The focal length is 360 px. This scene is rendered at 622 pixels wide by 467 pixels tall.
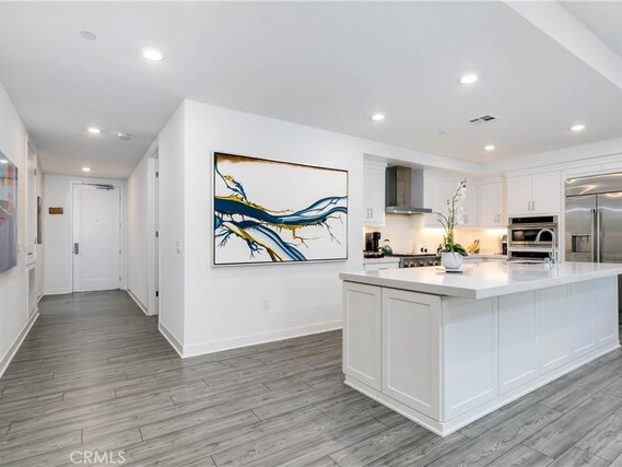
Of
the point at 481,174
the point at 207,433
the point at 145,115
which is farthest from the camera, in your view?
the point at 481,174

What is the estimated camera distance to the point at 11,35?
2479 mm

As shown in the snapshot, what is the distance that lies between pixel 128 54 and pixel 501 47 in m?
2.73

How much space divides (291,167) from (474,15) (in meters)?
2.50

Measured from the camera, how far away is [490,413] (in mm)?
2413

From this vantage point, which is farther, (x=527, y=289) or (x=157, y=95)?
(x=157, y=95)

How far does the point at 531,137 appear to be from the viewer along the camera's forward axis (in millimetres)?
4832

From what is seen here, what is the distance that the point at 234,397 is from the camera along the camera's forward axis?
2713 mm

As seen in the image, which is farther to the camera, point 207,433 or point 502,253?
point 502,253

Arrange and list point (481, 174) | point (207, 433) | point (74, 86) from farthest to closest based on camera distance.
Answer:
point (481, 174)
point (74, 86)
point (207, 433)

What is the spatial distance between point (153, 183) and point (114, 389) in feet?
11.3

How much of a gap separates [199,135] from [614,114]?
14.9ft

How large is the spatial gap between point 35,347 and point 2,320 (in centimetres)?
84

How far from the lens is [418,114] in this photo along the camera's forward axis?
3.97 metres

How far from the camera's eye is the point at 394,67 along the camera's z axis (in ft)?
9.45

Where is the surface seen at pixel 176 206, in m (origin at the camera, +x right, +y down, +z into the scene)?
(-1.46, -0.30, 3.91)

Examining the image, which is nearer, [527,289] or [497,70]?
[527,289]

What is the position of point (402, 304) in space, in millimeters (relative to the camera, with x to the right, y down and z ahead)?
(616, 476, 2382)

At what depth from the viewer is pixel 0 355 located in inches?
125

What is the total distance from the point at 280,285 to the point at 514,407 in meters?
2.57

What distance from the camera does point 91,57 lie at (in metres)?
2.74

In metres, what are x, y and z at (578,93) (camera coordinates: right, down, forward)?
(2.53, -1.32, 3.33)

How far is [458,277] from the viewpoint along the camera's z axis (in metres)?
2.55
